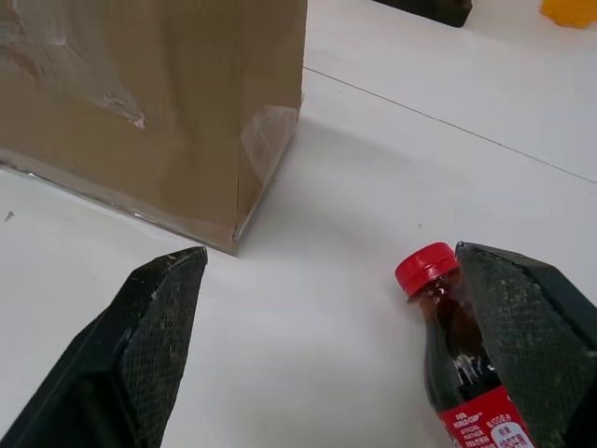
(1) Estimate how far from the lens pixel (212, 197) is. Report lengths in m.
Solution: About 0.180 metres.
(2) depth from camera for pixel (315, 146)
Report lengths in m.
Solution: About 0.274 metres.
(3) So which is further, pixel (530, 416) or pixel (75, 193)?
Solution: Pixel (75, 193).
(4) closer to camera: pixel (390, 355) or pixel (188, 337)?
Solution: Pixel (188, 337).
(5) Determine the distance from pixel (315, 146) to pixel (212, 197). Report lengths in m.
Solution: About 0.119 metres.
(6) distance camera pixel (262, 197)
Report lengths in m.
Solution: About 0.237 metres.
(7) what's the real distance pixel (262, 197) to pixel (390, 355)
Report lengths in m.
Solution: About 0.119 metres.
